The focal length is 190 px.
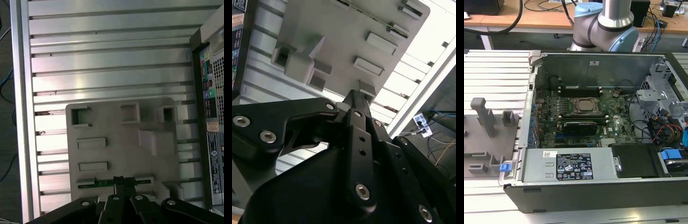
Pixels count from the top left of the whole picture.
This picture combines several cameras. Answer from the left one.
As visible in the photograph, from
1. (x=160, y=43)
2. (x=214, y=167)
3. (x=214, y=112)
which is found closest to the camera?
(x=214, y=112)

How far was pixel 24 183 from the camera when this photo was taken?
362mm

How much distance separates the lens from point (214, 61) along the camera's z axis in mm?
318

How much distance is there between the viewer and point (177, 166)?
1.198 ft

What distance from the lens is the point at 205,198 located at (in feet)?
1.171

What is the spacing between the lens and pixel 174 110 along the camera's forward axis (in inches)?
13.14

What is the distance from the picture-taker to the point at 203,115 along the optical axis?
0.360 m

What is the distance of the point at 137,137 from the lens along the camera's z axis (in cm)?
36.5

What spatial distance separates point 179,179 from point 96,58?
0.294m

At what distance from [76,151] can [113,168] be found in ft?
0.260

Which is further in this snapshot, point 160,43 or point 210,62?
point 160,43

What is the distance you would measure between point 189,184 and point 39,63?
15.35 inches

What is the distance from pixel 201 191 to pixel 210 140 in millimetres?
105

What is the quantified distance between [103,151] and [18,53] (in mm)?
261

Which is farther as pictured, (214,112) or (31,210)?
(31,210)

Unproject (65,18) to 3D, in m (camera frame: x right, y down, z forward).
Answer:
(-0.095, -0.192, 0.382)

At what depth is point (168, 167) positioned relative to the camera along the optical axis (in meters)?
0.365

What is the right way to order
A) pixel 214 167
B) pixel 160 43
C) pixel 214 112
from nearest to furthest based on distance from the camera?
pixel 214 112 → pixel 214 167 → pixel 160 43

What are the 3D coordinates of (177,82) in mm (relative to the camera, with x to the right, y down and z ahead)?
(134, -60, 380)

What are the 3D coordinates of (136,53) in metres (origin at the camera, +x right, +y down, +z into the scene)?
(0.049, -0.120, 0.381)

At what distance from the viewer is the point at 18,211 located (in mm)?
1162

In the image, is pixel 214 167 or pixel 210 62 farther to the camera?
pixel 214 167

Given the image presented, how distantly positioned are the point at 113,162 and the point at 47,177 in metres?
0.136
